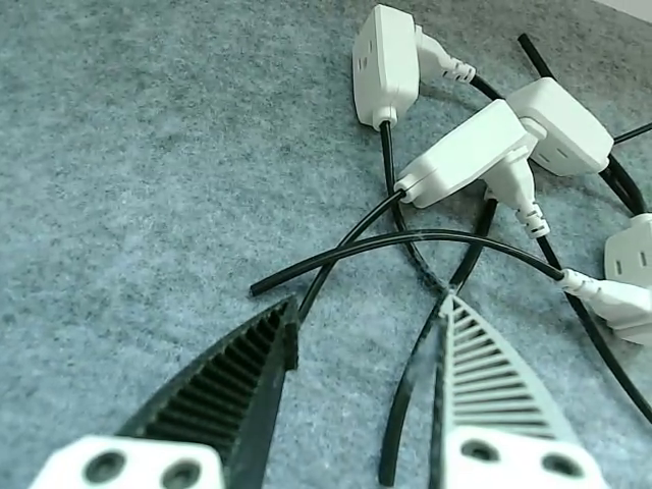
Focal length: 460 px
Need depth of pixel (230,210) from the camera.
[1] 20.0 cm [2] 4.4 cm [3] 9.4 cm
[1]
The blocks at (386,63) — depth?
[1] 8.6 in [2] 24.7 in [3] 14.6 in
[1]
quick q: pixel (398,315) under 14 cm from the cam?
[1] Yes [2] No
[2]
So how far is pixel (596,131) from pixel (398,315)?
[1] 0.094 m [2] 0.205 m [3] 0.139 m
[3]
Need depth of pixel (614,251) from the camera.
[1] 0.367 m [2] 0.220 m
[2]
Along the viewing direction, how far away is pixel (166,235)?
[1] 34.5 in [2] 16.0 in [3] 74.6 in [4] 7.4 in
[4]
